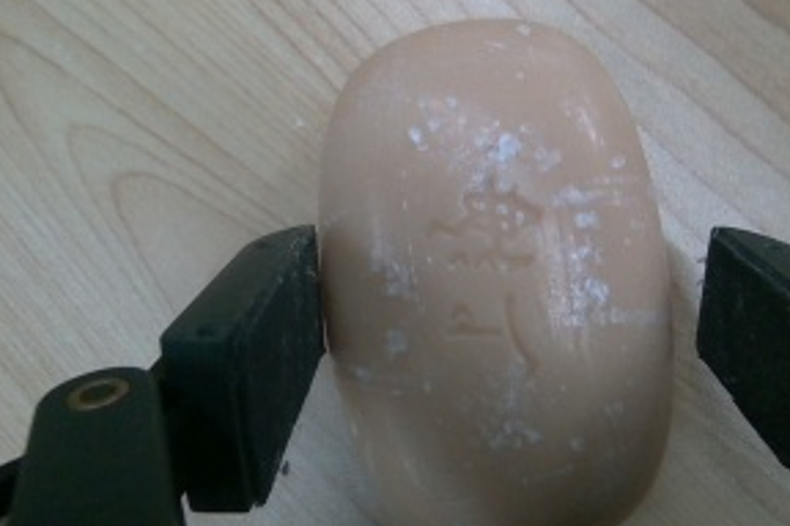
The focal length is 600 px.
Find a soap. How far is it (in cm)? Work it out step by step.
Position in the image: (497, 264)
Endpoints: (324, 308), (667, 270)
Size in pixels = √((667 - 324)² + (308 - 270)²) = 345 px
Actual size ≈ 5.3 cm
Depth = focal length · actual size / size in pixels = 600 · 5.3 / 345 = 9.2 cm
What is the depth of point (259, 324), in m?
0.069
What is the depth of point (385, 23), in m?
0.121
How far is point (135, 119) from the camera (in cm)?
12.4
